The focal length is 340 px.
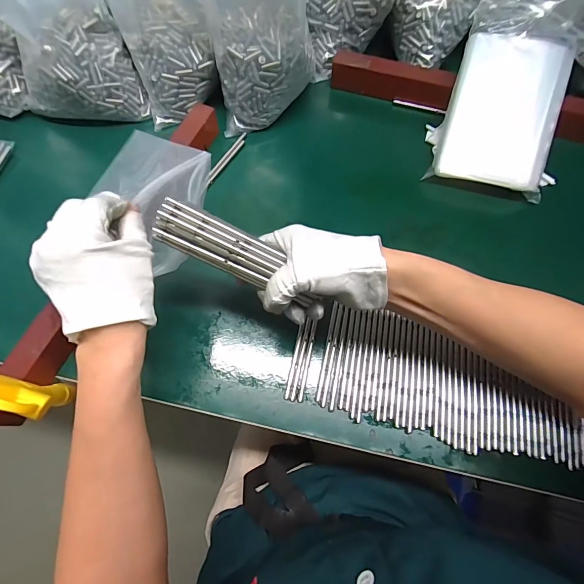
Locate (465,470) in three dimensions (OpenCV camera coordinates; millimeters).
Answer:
(153, 158, 301)

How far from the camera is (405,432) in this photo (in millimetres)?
315

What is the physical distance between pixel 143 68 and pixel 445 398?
1.646 feet

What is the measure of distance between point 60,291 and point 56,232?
39 mm

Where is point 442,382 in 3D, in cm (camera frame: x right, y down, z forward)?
(14.4, 8.6, 32.7)

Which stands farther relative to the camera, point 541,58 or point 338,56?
point 338,56

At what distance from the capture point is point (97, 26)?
395 mm

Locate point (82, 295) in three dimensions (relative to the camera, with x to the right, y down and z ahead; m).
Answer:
(-0.141, 0.002, 0.230)

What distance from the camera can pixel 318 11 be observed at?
0.444m

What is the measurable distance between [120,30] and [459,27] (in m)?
0.418

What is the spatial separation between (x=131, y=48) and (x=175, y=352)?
36.8 cm

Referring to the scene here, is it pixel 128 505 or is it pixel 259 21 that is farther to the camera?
pixel 259 21

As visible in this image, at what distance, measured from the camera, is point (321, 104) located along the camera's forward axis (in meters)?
0.509

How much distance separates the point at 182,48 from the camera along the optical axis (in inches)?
15.82

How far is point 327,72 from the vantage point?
0.482 m

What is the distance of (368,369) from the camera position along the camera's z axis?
0.336 m

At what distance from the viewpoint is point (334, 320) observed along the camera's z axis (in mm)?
354

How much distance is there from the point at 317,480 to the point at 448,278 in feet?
0.977

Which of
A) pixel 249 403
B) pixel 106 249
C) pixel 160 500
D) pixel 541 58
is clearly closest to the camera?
pixel 106 249

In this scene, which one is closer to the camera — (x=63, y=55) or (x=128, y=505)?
(x=128, y=505)

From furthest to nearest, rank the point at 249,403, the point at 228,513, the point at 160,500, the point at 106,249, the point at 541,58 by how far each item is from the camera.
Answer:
the point at 228,513 → the point at 541,58 → the point at 249,403 → the point at 160,500 → the point at 106,249

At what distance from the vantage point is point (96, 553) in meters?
0.225

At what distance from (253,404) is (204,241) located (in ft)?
0.543
